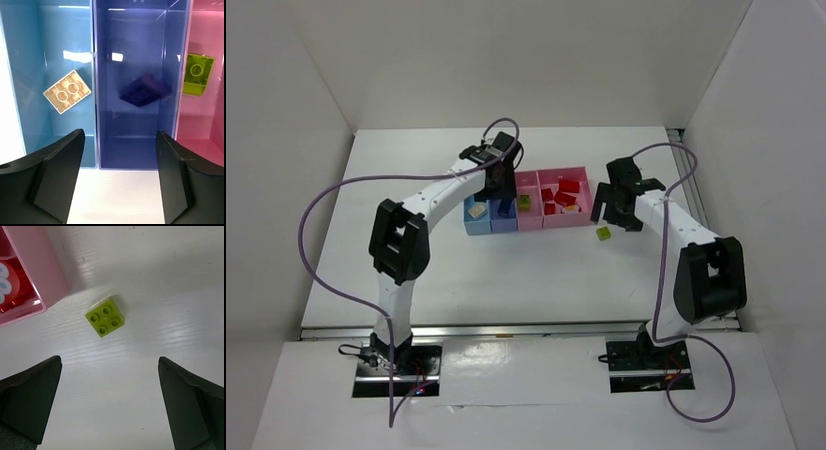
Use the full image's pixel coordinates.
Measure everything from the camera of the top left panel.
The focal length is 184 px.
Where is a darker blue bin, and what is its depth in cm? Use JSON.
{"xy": [134, 149], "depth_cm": 22.6}
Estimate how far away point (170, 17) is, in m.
0.183
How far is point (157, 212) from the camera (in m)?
0.306
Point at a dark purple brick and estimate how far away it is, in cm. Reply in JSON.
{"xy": [144, 90], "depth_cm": 22.1}
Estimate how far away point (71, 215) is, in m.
0.309
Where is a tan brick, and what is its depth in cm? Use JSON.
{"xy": [67, 91], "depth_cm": 20.9}
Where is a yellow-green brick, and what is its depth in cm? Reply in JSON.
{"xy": [198, 74], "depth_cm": 20.2}
